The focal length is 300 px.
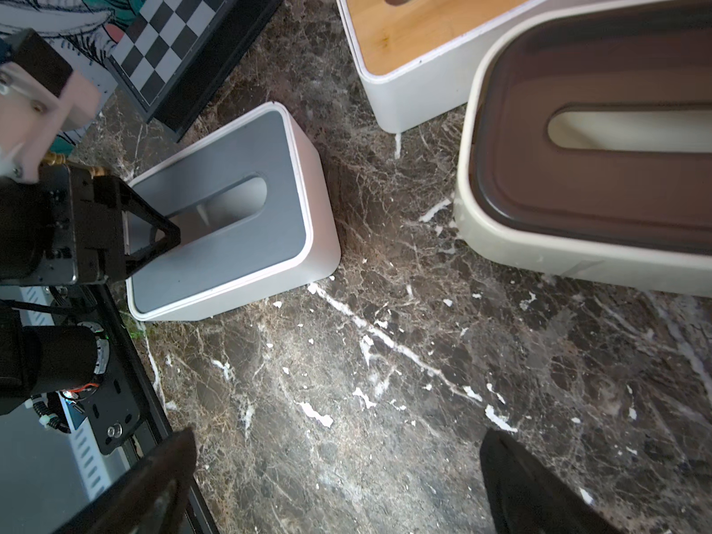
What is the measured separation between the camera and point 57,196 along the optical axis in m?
0.16

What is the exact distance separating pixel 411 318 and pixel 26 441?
48.9cm

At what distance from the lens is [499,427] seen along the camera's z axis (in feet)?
0.68

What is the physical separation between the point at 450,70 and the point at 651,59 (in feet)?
0.32

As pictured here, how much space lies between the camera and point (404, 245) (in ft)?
0.80

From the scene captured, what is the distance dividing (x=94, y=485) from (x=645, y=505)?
47.0 cm

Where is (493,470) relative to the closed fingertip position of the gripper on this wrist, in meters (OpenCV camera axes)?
(0.047, 0.003, -0.004)

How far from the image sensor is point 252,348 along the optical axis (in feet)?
0.88

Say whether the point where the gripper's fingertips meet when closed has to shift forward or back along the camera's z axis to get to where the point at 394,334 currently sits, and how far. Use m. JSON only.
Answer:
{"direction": "forward", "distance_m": 0.141}

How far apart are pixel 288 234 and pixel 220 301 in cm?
8.3

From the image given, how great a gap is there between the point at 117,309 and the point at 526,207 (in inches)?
15.92

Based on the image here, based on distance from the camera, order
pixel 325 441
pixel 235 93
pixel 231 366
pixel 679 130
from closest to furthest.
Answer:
1. pixel 679 130
2. pixel 325 441
3. pixel 231 366
4. pixel 235 93

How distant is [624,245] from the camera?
0.469 feet

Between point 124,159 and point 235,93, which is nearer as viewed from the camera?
point 235,93

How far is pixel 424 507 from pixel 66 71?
0.37 metres

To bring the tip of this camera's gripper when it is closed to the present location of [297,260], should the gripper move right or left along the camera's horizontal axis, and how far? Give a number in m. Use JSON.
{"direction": "left", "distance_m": 0.034}

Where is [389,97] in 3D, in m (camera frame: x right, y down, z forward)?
(0.023, -0.111, 0.216)

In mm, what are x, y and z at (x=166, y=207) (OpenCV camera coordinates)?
(-162, -47, 244)

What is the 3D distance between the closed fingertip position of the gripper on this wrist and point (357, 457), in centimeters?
15.9

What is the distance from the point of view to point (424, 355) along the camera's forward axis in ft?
0.74

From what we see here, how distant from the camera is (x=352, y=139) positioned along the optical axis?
26.9 centimetres

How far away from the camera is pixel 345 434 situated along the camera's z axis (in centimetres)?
23.3

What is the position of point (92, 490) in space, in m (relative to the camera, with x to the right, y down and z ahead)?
(-0.284, 0.223, 0.295)

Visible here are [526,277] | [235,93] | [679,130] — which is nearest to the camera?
[679,130]

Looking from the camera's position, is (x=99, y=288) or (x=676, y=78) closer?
(x=676, y=78)

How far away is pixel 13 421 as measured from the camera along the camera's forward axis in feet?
1.14

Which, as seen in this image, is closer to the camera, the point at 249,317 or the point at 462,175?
the point at 462,175
